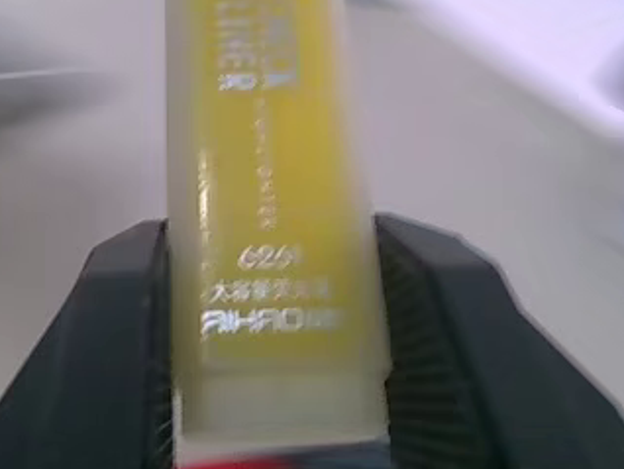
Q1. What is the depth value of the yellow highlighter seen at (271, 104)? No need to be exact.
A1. The yellow highlighter seen at (271, 104) has a depth from the camera of 9 cm.

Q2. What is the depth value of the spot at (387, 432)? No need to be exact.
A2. The spot at (387, 432) has a depth from the camera of 9 cm.

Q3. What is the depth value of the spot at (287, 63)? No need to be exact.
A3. The spot at (287, 63) has a depth from the camera of 10 cm.

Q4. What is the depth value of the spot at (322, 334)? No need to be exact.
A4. The spot at (322, 334) has a depth from the camera of 9 cm.

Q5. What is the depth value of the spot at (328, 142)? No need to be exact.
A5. The spot at (328, 142) has a depth from the camera of 9 cm.

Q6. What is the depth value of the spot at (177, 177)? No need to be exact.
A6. The spot at (177, 177) has a depth from the camera of 9 cm.

